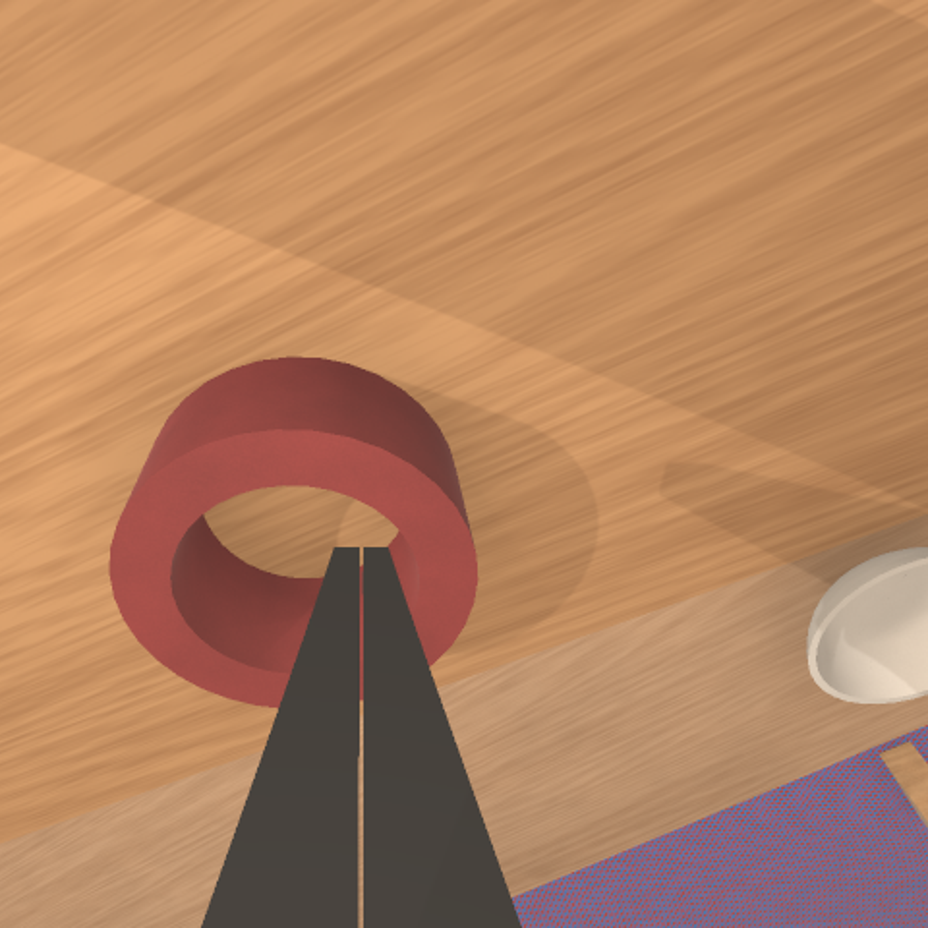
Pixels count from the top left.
### How far away from the viewer does the bowl located at [903, 625] sit?
Around 29.7 centimetres.

### From the wrist camera, does the roll of tape located at [273, 443] show up left or right of the gripper?
Left.

### distance left right from fingers to the bowl located at [903, 625]?
Right: 22.6 centimetres.

### how far is pixel [140, 213] away from the gripper tips
Around 12.6 centimetres.

